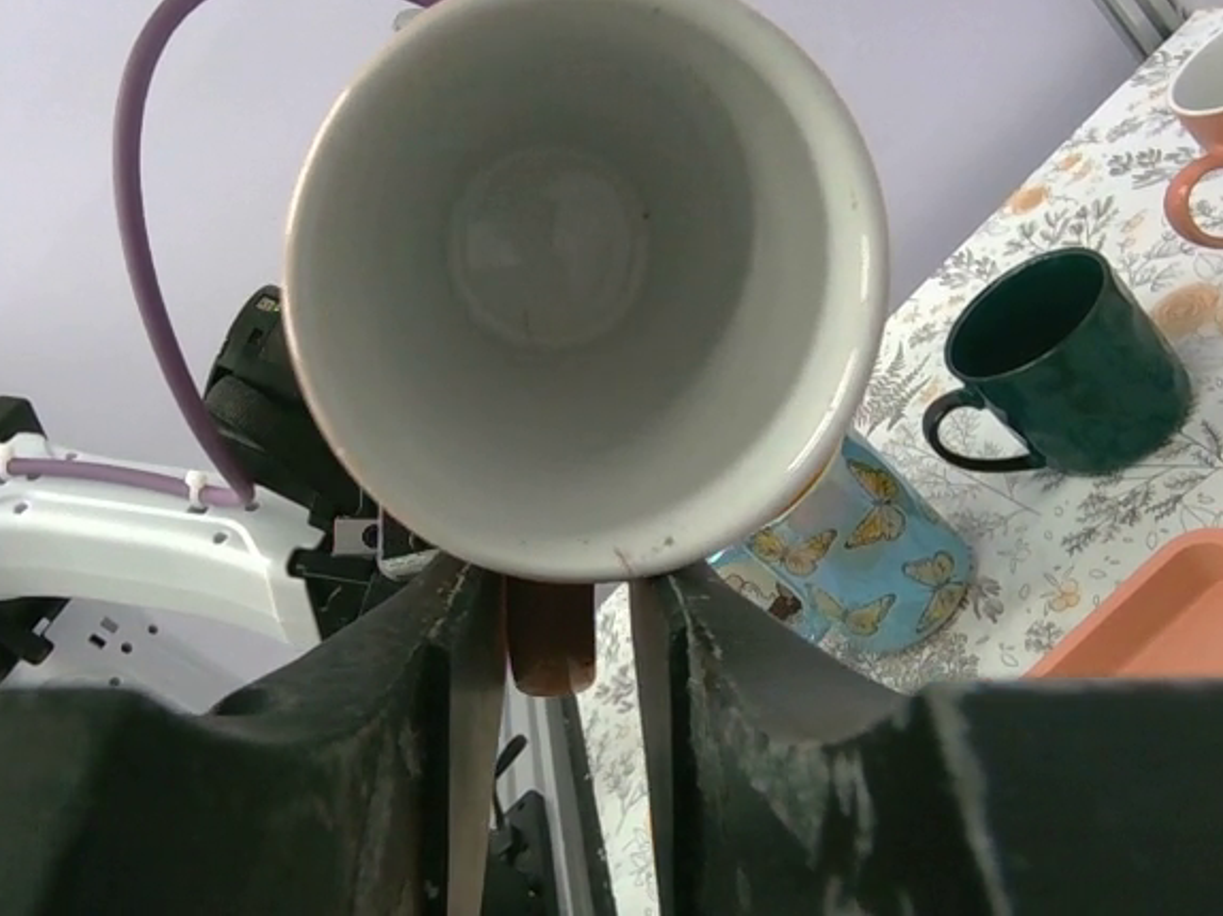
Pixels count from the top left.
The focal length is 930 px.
the dark mug seen at (1060, 356) real width:
0.111 meters
greater camera distance (the dark mug seen at (1060, 356), the pink tray):
the dark mug
